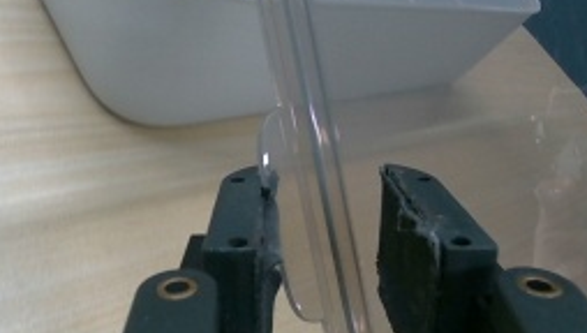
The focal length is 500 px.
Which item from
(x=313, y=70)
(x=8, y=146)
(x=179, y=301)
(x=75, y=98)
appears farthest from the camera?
(x=75, y=98)

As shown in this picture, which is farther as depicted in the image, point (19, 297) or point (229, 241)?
point (19, 297)

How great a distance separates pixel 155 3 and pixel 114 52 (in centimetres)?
2.9

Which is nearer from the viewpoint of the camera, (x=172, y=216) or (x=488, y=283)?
(x=488, y=283)

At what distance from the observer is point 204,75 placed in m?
0.20

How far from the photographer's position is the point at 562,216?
0.735ft

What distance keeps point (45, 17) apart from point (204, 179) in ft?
0.33

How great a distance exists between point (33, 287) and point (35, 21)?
0.12m

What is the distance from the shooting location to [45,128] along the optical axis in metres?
0.19

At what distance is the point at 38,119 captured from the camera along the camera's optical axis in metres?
0.19

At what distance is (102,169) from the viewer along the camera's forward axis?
0.19 m

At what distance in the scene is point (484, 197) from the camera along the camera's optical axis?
195 millimetres

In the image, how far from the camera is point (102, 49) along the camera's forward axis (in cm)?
18.4

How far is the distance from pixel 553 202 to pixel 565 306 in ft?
0.58

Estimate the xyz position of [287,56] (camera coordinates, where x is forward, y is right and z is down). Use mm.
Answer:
(89, -1, -19)

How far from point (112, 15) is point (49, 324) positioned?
10.3 cm

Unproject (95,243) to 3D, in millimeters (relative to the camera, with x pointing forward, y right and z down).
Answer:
(171, -68, 27)

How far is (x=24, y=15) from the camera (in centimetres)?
21.3

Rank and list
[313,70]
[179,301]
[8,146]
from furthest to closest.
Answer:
1. [8,146]
2. [313,70]
3. [179,301]

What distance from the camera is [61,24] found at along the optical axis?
202mm

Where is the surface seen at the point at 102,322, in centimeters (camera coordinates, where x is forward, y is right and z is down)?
(15.6, -6.0, 4.9)

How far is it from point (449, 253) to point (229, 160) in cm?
16.2

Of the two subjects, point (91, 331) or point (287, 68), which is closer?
point (287, 68)
